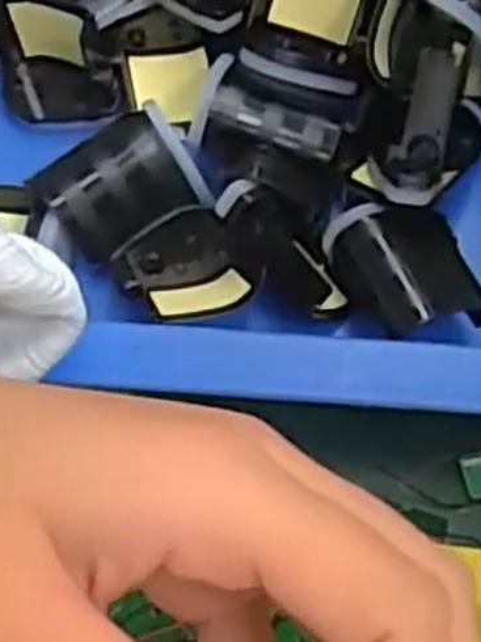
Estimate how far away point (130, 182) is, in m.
0.286
